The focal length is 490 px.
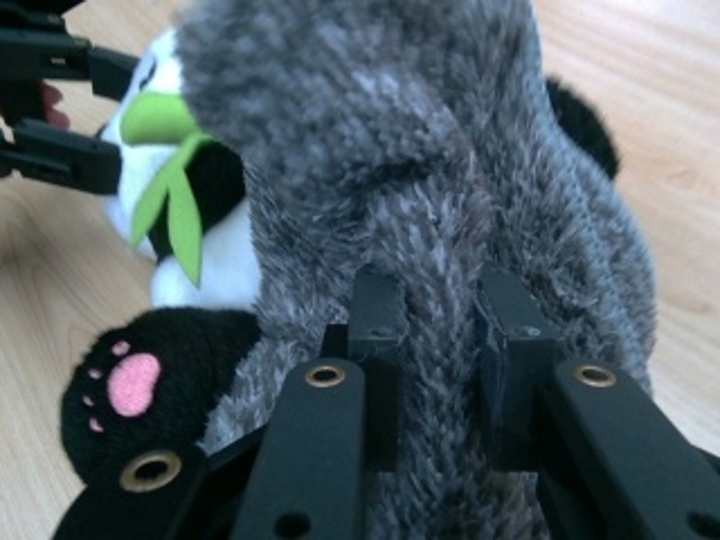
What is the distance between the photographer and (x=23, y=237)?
325 millimetres

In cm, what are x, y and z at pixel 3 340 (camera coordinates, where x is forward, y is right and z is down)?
(28.5, -19.9, 4.0)

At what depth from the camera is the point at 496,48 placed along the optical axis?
9.0cm

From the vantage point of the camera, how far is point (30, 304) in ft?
0.97

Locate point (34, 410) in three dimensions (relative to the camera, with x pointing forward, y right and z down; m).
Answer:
(0.258, -0.165, 0.072)

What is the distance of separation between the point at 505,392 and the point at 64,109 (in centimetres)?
42.5

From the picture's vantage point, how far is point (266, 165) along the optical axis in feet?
0.30

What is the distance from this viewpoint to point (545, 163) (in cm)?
9.4

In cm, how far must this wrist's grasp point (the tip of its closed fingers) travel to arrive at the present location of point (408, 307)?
2.3

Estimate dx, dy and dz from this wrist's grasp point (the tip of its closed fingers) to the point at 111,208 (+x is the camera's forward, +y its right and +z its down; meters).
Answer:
(0.107, -0.123, -0.033)

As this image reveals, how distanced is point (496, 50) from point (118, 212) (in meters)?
0.18

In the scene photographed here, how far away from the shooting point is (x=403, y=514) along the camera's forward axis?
0.285ft

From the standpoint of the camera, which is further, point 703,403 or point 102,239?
point 102,239

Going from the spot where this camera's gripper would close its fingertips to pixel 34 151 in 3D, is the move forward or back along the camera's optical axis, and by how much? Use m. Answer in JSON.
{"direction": "forward", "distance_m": 0.083}

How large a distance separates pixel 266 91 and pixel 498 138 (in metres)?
0.04

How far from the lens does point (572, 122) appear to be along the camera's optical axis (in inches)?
4.15

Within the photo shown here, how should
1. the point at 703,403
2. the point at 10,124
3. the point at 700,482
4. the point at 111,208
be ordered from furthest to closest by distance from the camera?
1. the point at 10,124
2. the point at 111,208
3. the point at 703,403
4. the point at 700,482

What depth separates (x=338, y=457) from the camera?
0.181ft

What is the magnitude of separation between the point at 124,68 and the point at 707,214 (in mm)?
293

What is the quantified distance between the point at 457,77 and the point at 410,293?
41 mm

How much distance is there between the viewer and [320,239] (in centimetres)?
10.0

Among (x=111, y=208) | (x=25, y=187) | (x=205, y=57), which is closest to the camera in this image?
(x=205, y=57)

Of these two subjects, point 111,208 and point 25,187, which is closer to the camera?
point 111,208

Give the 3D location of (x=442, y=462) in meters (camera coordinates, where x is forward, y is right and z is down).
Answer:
(0.085, 0.015, 0.034)

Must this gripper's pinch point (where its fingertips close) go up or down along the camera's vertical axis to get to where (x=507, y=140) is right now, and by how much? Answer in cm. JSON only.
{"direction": "up", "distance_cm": 3.2}
